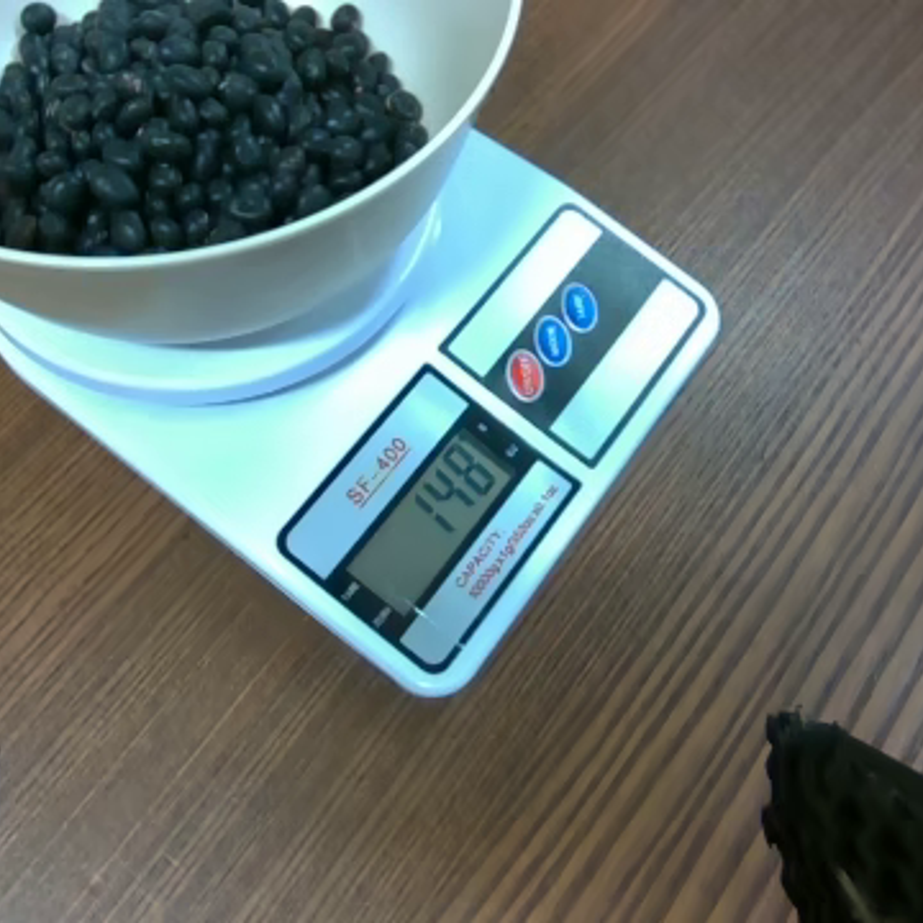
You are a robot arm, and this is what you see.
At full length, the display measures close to 0.051 m.
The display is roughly 0.020 m across.
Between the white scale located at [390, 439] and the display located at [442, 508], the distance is 0.024 m.
